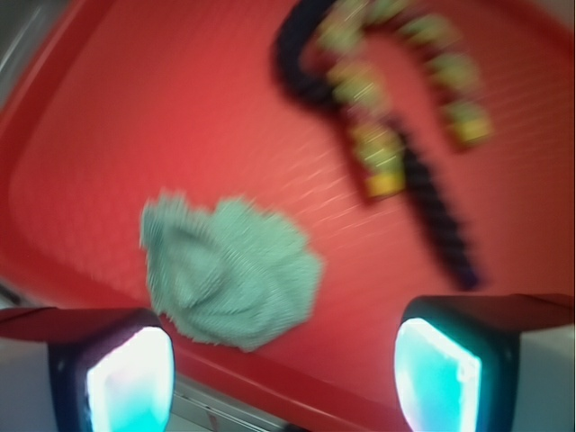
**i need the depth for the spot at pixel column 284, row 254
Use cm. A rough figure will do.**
16

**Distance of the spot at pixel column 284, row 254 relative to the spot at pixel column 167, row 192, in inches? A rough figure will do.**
3

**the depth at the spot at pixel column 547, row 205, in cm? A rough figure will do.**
17

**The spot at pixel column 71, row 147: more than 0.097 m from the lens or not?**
Yep

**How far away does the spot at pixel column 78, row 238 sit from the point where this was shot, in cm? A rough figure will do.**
16

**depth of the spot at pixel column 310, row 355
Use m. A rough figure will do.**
0.15

